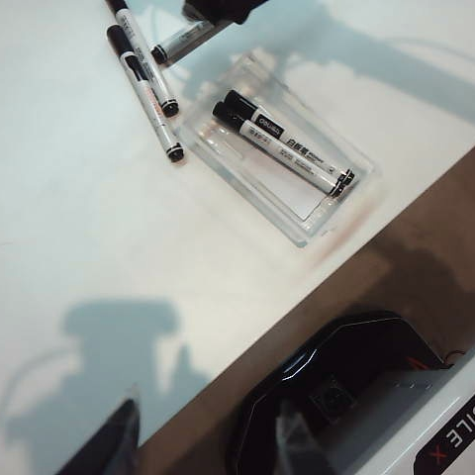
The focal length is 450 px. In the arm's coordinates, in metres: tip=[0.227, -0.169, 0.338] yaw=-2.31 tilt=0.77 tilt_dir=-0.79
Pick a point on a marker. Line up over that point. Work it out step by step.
Marker: pixel (116, 35)
Spot straight below the gripper: (221, 373)
Gap right in the image ~ -0.112 m
Gap up in the image ~ 0.310 m
Image right, in the arm's axes = (cos(yaw), sin(yaw)) = (cos(-2.31), sin(-2.31)) = (-0.674, -0.739)
Image up, in the arm's axes = (-sin(yaw), cos(yaw)) = (0.739, -0.674)
Move = gap right * image right + gap up * image up = -0.112 * (-0.674, -0.739) + 0.310 * (0.739, -0.674) = (0.305, -0.126) m
New position = tip + move = (0.227, -0.169) + (0.305, -0.126) = (0.532, -0.295) m
Length of the move = sqrt(0.305**2 + (-0.126)**2) = 0.330 m
Lined up before moving (within 0.02 m)? 0.330 >= 0.02, so no
